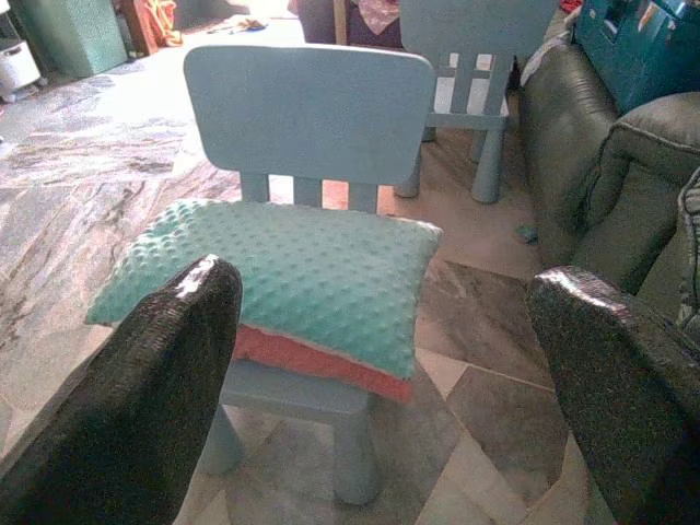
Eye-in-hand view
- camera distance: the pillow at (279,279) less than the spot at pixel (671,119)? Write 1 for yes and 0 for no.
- 1
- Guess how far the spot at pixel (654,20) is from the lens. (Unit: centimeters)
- 78.2 centimeters
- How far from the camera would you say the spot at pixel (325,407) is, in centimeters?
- 61.3 centimeters
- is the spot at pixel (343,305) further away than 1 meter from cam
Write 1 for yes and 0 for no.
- 0
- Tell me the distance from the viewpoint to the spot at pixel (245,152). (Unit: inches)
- 28.6 inches
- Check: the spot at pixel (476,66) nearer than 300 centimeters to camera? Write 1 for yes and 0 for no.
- 1
